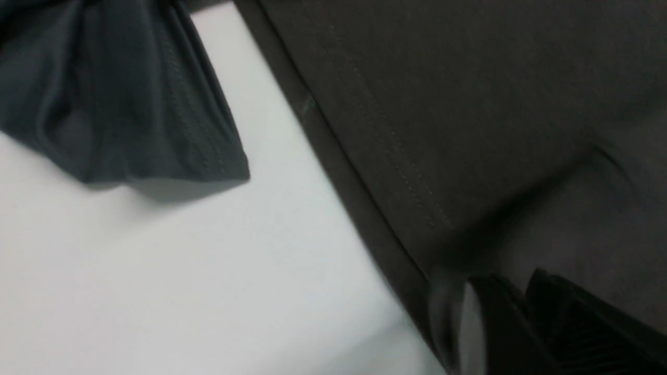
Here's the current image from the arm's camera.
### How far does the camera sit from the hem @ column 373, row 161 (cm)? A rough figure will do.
19 cm

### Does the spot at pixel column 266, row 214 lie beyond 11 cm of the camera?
yes

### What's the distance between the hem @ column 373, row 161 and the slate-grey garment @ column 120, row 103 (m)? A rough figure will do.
0.10 m

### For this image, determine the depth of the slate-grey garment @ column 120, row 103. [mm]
171 mm

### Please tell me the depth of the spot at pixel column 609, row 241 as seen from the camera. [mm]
180 mm

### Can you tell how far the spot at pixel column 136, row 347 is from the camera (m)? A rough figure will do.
0.18 m

